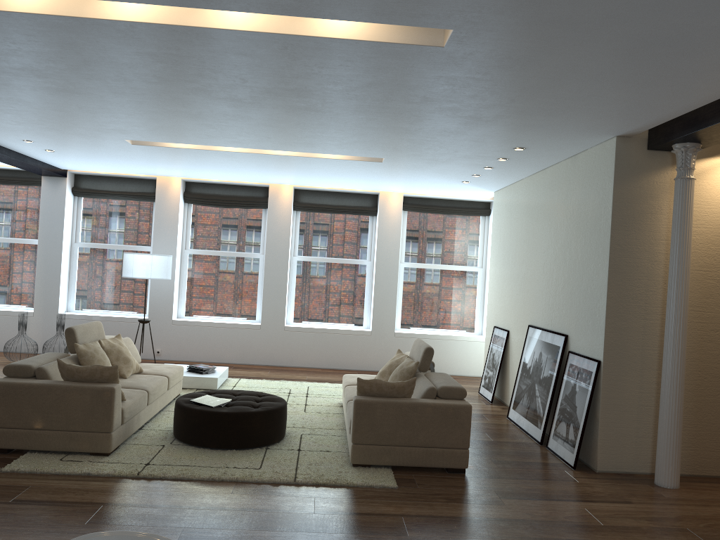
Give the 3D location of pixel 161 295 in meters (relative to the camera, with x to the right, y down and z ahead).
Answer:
(-3.26, 0.42, 10.24)

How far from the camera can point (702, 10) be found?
2.98 metres

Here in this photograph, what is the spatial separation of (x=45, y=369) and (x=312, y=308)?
5.76 m

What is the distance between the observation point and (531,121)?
17.1 ft

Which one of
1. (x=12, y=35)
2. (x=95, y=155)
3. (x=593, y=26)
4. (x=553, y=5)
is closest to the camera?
(x=553, y=5)

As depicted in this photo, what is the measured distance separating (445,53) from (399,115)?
5.08 ft

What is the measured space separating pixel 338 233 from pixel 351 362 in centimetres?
221

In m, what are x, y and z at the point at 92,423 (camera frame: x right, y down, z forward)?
(-2.18, 1.25, 5.07)

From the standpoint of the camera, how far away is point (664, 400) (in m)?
5.27

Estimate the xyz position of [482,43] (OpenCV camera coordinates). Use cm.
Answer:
(70, -130, 356)

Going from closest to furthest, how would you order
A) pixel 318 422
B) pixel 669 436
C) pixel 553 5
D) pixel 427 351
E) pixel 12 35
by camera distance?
pixel 553 5 < pixel 12 35 < pixel 669 436 < pixel 427 351 < pixel 318 422

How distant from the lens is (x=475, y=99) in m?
4.69

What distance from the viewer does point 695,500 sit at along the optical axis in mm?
4937

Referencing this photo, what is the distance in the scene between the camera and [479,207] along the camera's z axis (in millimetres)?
10829

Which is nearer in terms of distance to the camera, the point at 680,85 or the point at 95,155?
the point at 680,85

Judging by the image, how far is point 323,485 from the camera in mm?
4774

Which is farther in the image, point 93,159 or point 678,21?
point 93,159

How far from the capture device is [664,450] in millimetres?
5241

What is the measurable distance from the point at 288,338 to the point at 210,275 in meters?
1.74

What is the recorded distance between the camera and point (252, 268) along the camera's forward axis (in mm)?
10663

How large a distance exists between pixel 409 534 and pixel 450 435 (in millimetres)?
1379

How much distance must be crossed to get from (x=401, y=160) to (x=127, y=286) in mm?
5658

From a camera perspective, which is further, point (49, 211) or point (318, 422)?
point (49, 211)
